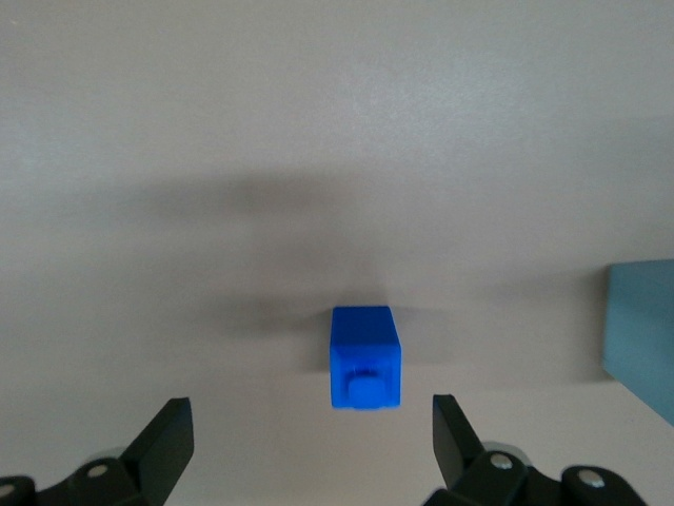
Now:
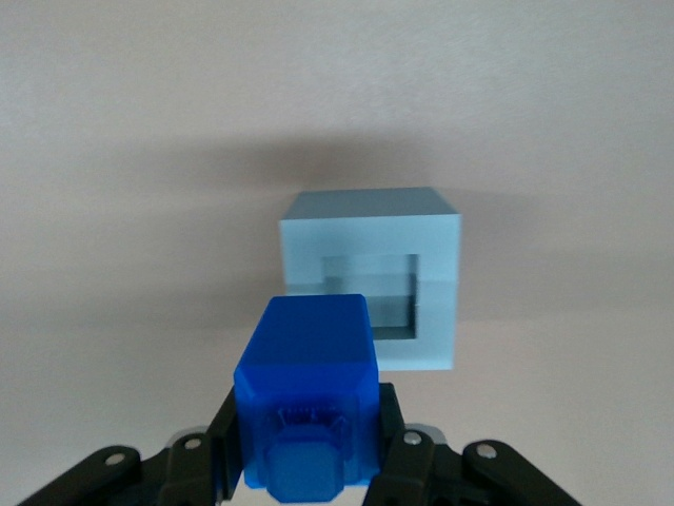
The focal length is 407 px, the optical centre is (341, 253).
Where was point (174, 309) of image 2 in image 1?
[478, 375]
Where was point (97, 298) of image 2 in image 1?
[408, 369]
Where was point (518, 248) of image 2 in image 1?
out of view
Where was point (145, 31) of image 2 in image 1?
[497, 137]
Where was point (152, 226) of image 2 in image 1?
[472, 301]
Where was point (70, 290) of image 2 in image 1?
hidden
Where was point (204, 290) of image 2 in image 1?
[509, 356]
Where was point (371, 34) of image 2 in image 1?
out of view
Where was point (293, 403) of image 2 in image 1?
moved
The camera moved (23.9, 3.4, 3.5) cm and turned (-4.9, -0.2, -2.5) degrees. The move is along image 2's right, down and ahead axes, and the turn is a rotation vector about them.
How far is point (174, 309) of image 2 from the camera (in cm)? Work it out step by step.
In image 1: (478, 375)
Lens distortion: small
With the camera's turn undone = (478, 375) rotated by (4.9, 0.2, 2.5) degrees = (472, 344)
Shift in x = 472 - 174 = 298 px
Pixels from centre = 472 - 341 = 131 px
Depth = (focal length · move right - pixels from centre · move ahead) / shift = (407 · 23.9 - 131 · 3.5) / 298 = (9727.3 - 458.5) / 298 = 9268.8 / 298 = 31.1 cm
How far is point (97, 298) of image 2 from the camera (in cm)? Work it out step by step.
In image 1: (408, 369)
Lens distortion: small
With the camera's turn undone = (408, 369) rotated by (4.9, 0.2, 2.5) degrees = (404, 335)
Shift in x = 404 - 97 = 307 px
Pixels from centre = 404 - 341 = 63 px
Depth = (focal length · move right - pixels from centre · move ahead) / shift = (407 · 23.9 - 63 · 3.5) / 307 = (9727.3 - 220.5) / 307 = 9506.8 / 307 = 31.0 cm
